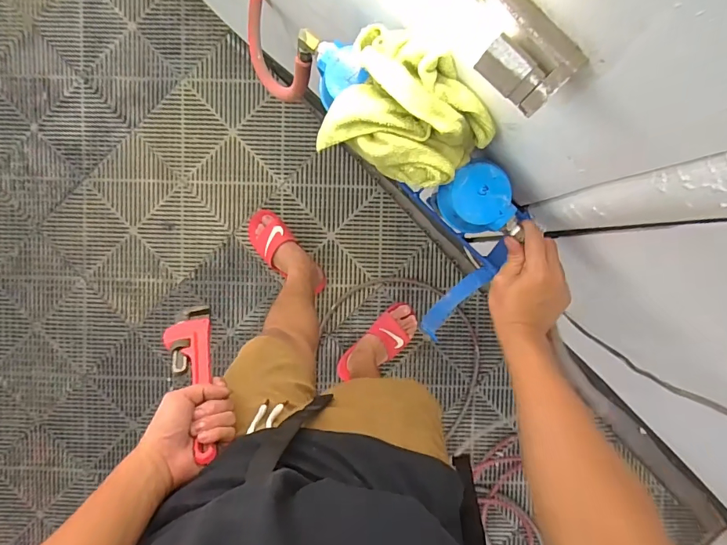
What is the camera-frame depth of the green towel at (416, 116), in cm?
46.2
